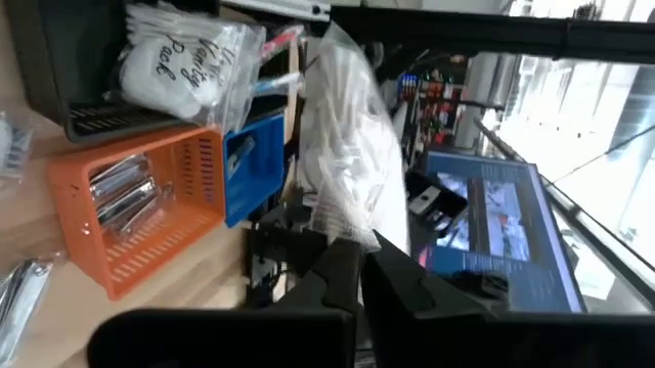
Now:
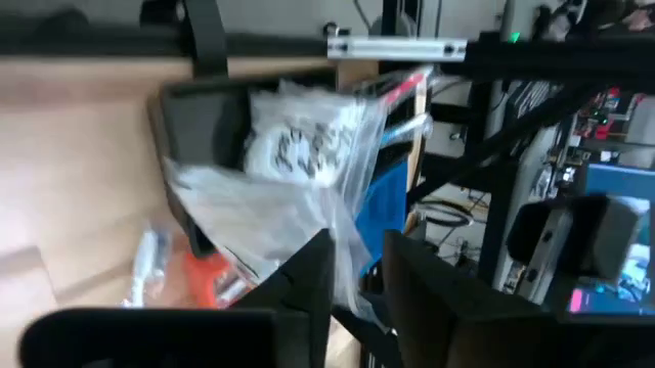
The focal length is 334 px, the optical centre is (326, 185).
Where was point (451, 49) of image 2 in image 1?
[318, 10]
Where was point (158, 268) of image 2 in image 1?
[10, 166]
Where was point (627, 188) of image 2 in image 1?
[453, 170]
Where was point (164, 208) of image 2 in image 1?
[21, 101]
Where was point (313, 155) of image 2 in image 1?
[197, 67]
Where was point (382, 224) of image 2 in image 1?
[261, 179]
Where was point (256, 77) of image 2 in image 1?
out of view
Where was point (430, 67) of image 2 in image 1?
[301, 26]
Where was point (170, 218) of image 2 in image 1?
[29, 112]
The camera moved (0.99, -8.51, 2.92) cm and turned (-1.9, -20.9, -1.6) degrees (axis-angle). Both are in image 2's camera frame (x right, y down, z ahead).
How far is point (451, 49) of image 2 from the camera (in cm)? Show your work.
Match in image 1: (318, 10)
Lens distortion: small
Corrected for the turn = (318, 10) rotated by (1.9, 20.9, 1.6) degrees = (451, -15)
Shift in y = -15 - 49 = -64 px
Pixels from centre = -15 - 185 = -200 px
Depth = (focal length * move down - pixels from centre * move ahead) / shift = (334 * (-8.51) - (-200) * 2.92) / (-64) = (-2842.34 - (-584)) / (-64) = -2258.34 / (-64) = 35.3 cm
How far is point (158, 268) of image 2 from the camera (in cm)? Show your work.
Match in image 1: (10, 166)
Lens distortion: small
Corrected for the turn = (10, 166) rotated by (1.9, 20.9, 1.6) degrees = (188, 155)
Shift in y = 155 - 268 = -113 px
Pixels from centre = 155 - 185 = -30 px
Depth = (focal length * move down - pixels from centre * move ahead) / shift = (334 * (-8.51) - (-30) * 2.92) / (-113) = (-2842.34 - (-87.6)) / (-113) = -2754.74 / (-113) = 24.4 cm
